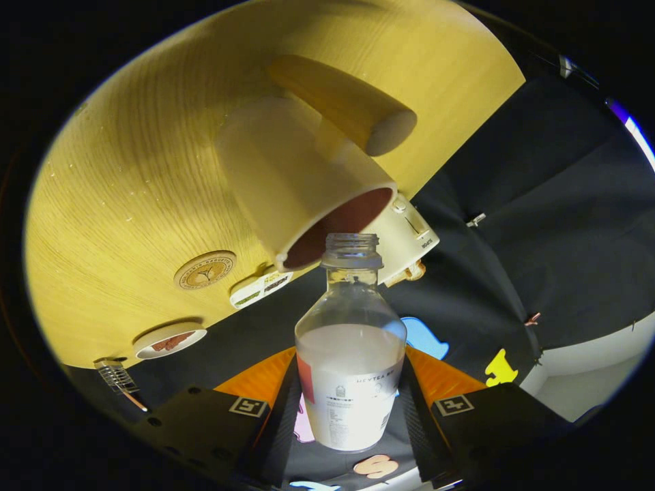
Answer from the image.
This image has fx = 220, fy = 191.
* **the small flat card near (260, 288)–the cup near (300, 195) distance:** 368 millimetres
* **more remote of the bottle near (350, 355) and pixel (224, 372):** pixel (224, 372)
* **the small flat card near (260, 288) depth value:** 411 millimetres
* **true distance the wooden cylinder near (344, 102) to the bottle near (350, 355):** 118 millimetres
* **the coaster near (205, 270) depth beyond the wooden cylinder near (344, 102):** 177 millimetres
* **depth at the cup near (300, 195):** 83 millimetres
* **Euclidean distance pixel (513, 127) to the coaster near (205, 270):** 1208 millimetres
* **pixel (200, 210) distance from lens:** 173 millimetres
